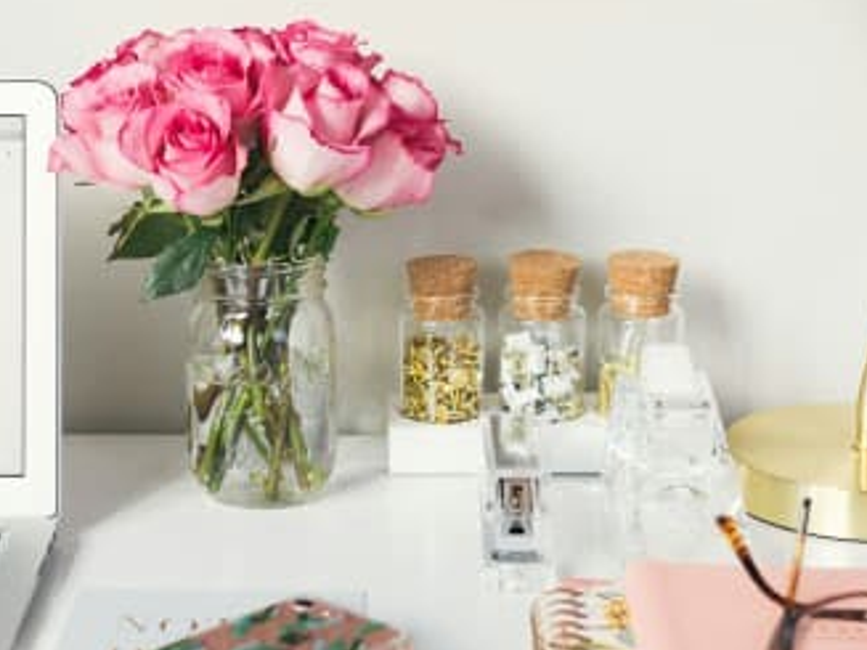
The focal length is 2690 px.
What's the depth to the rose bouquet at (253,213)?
133.3 cm, roughly.
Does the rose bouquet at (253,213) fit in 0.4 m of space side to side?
yes
